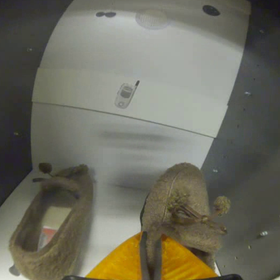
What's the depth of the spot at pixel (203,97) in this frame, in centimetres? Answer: 27.5
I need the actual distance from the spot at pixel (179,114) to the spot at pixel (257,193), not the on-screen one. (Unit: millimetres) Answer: 185
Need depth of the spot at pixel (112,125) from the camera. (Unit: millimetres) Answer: 289
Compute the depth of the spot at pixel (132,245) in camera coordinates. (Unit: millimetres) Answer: 106
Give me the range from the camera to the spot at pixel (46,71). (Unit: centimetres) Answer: 24.7
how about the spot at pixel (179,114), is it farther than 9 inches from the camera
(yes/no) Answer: Yes.
